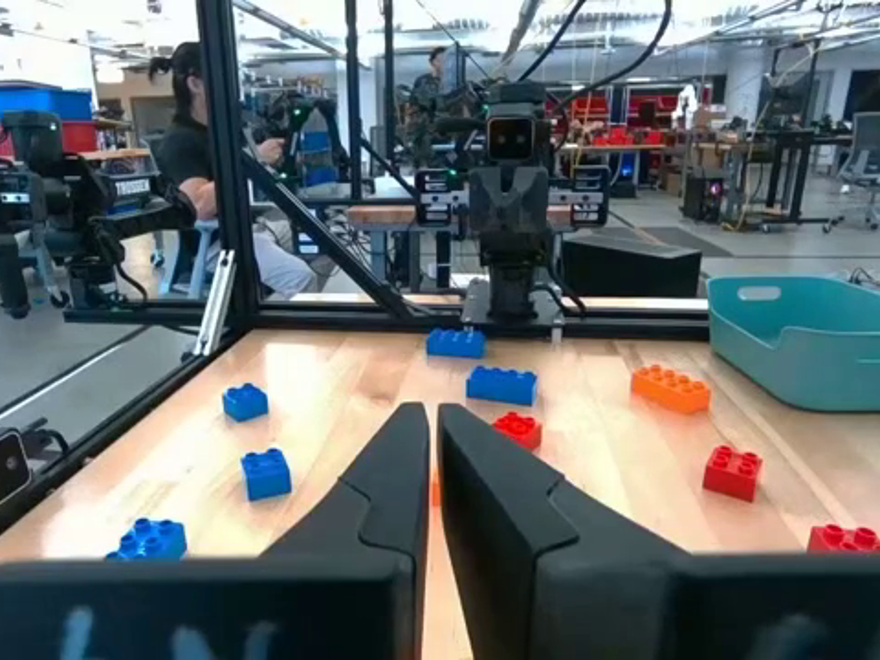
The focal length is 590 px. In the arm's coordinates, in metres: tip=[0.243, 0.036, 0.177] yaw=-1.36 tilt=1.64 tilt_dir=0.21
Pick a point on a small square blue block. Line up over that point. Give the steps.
Small square blue block: pixel (154, 539)
Where the gripper would land: below the image
Gap right in the image ≈ -0.158 m
Gap up in the image ≈ 0.213 m
Image right, in the arm's axes = (cos(yaw), sin(yaw)) = (cos(-1.36), sin(-1.36)) = (0.209, -0.978)
Image up, in the arm's axes = (-sin(yaw), cos(yaw)) = (0.978, 0.209)
Move = gap right × image right + gap up × image up = -0.158 × (0.209, -0.978) + 0.213 × (0.978, 0.209) = (0.175, 0.199) m
Goal = tip + move = (0.243, 0.036) + (0.175, 0.199) = (0.418, 0.235) m
Distance to move = √(0.175² + 0.199²) = 0.265 m
Lined up already (within 0.02 m)? 0.265 ≥ 0.02, so no
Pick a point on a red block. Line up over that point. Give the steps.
Red block: pixel (734, 468)
Where the gripper would land: below the image
Gap right in the image ≈ 0.234 m
Gap up in the image ≈ 0.275 m
Image right, in the arm's axes = (cos(yaw), sin(yaw)) = (cos(-1.36), sin(-1.36)) = (0.209, -0.978)
Image up, in the arm's axes = (-sin(yaw), cos(yaw)) = (0.978, 0.209)
Move = gap right × image right + gap up × image up = 0.234 × (0.209, -0.978) + 0.275 × (0.978, 0.209) = (0.318, -0.171) m
Goal = tip + move = (0.243, 0.036) + (0.318, -0.171) = (0.561, -0.135) m
Distance to move = √(0.318² + (-0.171)²) = 0.361 m
Lined up already (within 0.02 m)? 0.361 ≥ 0.02, so no
